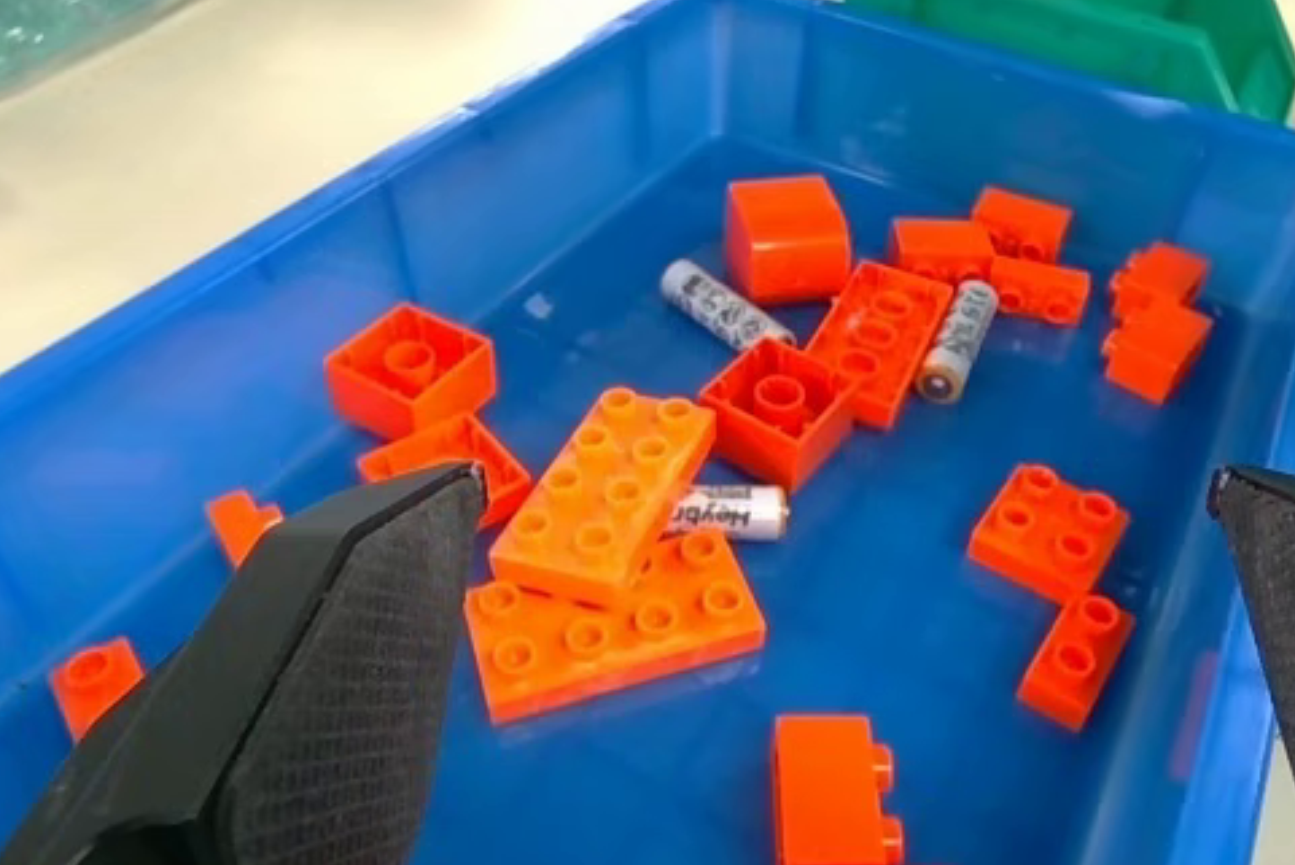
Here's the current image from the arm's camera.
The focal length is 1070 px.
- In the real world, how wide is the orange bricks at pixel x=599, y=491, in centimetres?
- Best guess: 2.9cm.
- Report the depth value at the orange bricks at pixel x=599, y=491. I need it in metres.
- I'd estimate 0.234m.
